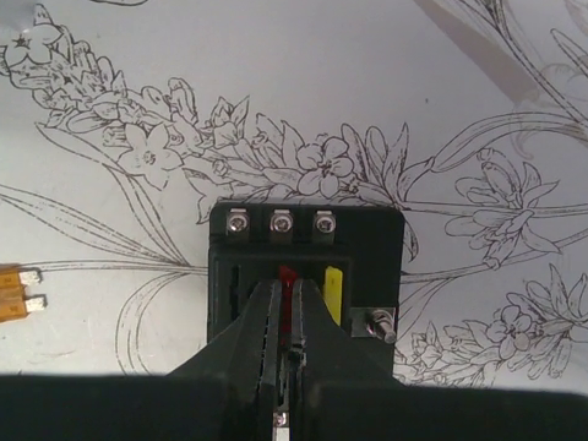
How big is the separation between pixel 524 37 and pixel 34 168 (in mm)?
180

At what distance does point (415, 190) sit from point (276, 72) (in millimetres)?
66

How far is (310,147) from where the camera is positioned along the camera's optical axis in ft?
0.569

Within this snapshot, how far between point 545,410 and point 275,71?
6.00 inches

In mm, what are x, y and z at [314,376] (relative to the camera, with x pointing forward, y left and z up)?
(76, -3, -25)

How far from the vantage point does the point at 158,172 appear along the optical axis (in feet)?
0.553

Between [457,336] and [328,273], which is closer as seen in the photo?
[328,273]

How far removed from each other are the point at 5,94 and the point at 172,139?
56 millimetres

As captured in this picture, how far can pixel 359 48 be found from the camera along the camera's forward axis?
17.1 centimetres

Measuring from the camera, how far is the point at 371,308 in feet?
0.574

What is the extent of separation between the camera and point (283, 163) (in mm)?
173

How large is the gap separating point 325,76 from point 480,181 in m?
0.071

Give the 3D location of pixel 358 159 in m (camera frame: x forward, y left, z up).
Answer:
(0.176, -0.023, 0.022)

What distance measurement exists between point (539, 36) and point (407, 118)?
5.8 centimetres

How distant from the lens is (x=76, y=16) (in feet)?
0.521

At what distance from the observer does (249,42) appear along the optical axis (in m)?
0.166

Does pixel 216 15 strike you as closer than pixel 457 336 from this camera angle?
Yes

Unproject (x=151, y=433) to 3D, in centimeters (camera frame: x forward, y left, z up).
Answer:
(3.1, 1.0, -1.4)

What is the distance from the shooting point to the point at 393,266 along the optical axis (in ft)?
0.576

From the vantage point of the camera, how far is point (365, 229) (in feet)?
0.565
